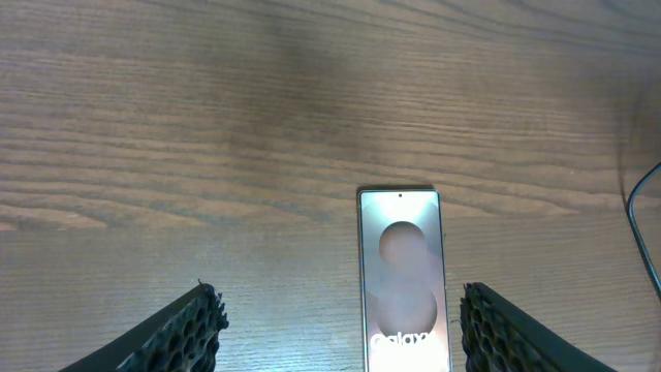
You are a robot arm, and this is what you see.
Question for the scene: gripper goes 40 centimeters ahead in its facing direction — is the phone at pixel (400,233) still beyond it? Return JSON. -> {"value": false}
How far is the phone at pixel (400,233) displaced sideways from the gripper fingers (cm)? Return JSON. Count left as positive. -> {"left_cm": -6.0}
